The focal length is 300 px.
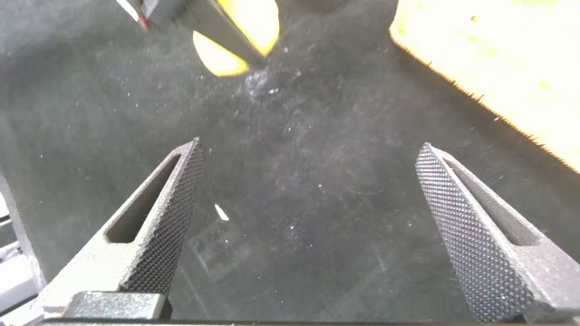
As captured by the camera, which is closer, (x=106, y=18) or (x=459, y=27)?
(x=459, y=27)

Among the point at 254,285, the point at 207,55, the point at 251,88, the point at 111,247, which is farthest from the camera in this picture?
the point at 251,88

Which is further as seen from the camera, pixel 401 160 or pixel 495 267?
pixel 401 160

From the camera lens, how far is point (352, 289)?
25.5 cm

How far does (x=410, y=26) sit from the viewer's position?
0.998ft

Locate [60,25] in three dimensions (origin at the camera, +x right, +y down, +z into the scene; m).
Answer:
(-0.349, -0.215, 0.446)

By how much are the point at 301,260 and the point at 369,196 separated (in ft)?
0.290

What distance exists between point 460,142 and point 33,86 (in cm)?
54.9

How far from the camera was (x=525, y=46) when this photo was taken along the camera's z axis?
0.989 feet

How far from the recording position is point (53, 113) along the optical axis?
387 mm

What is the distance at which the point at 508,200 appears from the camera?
10.19 inches

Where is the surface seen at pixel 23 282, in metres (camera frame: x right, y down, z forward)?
(-0.303, 0.134, 0.333)

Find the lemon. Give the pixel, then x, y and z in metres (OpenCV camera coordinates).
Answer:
[217, 59], at (-0.061, -0.091, 0.251)

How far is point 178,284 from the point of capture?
283 mm

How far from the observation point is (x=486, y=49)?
0.250 meters

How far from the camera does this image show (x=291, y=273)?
0.884 ft

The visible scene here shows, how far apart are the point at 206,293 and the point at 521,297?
0.260m

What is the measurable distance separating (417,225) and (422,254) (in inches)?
0.96
